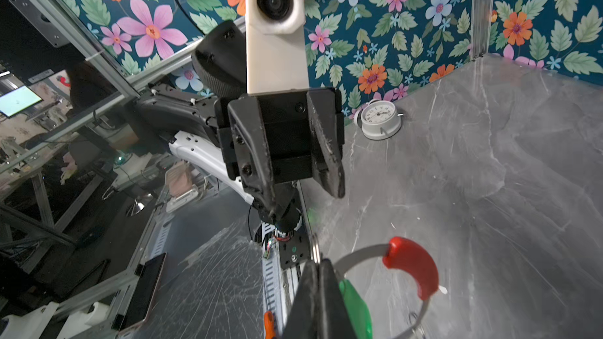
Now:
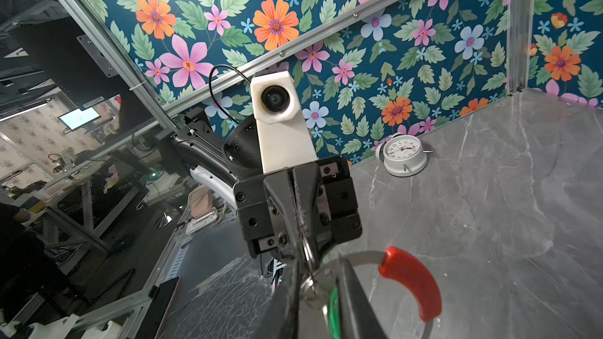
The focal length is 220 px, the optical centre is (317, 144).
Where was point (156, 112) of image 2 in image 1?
[120, 85]
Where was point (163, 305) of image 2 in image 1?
[152, 280]
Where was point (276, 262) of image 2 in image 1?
[264, 226]
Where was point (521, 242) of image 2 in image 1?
[479, 185]
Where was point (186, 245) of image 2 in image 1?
[168, 223]
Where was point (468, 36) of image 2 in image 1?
[437, 2]
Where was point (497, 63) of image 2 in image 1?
[463, 30]
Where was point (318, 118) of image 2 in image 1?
hidden
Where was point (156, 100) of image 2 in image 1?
[119, 71]
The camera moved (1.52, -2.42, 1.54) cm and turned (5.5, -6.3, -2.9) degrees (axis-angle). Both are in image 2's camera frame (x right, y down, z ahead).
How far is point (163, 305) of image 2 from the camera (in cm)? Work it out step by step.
Same point in image 1: (152, 280)
Lens distortion: small, but non-square pixels can throw off triangulation
Estimated depth: about 57.8 cm
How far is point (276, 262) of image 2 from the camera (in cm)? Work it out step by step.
Same point in image 1: (264, 226)
Lens distortion: small, but non-square pixels can throw off triangulation
Estimated depth: about 54.7 cm
